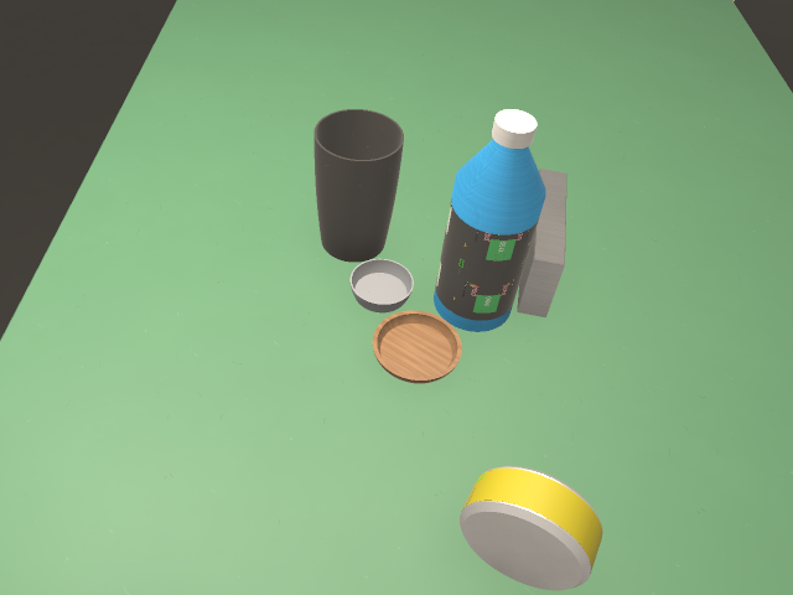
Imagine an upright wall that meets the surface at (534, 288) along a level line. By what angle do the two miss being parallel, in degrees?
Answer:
0 deg
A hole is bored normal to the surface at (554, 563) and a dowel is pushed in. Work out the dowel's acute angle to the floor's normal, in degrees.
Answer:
90 deg
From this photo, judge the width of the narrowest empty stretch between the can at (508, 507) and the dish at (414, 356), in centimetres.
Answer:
11 cm
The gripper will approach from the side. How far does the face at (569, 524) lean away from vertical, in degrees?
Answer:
64 deg
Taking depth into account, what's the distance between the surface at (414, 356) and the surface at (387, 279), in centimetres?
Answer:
9 cm
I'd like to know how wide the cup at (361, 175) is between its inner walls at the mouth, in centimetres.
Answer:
7 cm
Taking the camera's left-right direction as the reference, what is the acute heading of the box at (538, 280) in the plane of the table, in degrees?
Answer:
80 deg
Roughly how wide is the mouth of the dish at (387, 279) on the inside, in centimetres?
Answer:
5 cm
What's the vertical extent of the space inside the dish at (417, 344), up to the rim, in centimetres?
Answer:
1 cm
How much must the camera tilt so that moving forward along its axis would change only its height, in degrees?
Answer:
43 deg
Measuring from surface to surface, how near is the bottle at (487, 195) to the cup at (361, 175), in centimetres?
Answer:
6 cm
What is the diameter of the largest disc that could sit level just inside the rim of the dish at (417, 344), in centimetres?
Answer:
7 cm
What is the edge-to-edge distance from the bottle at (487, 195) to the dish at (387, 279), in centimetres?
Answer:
2 cm
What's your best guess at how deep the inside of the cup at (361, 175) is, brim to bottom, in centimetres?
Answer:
11 cm
